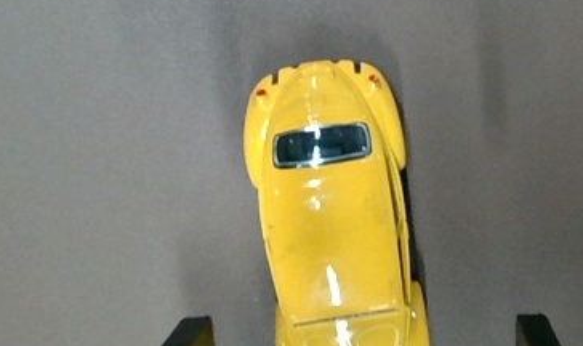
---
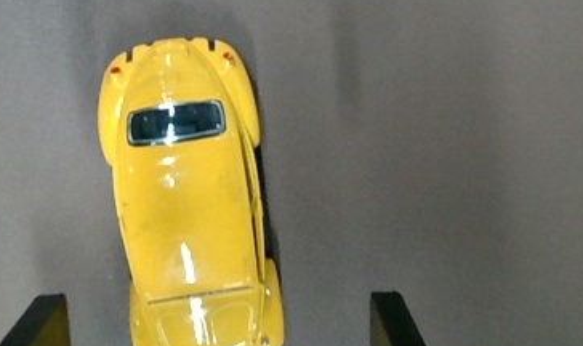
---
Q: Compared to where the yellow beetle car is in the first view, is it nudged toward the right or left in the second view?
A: Left
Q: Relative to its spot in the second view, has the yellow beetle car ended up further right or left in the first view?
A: Right
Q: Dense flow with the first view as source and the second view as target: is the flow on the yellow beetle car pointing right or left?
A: Left
